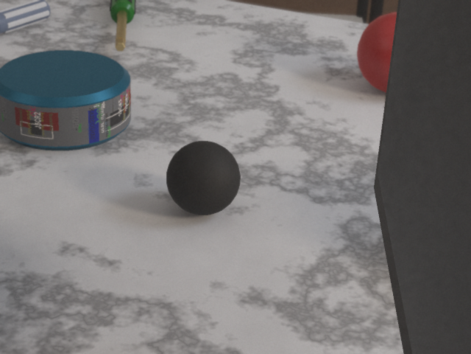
Question: For this image, determine the depth of the ball at column 203, row 178.
Answer: roughly 48.1 centimetres

Question: Is the can at column 64, row 99 less than 30 centimetres from the camera?
Answer: no

Question: How far does pixel column 119, row 66 lie from the point of view of this shot?
Answer: roughly 59.4 centimetres

Question: Estimate how far the ball at column 203, row 178 lies from the can at column 64, row 99 in the physical scene.
Answer: roughly 11.6 centimetres

Question: please estimate depth for pixel column 267, row 1
Answer: roughly 308.1 centimetres

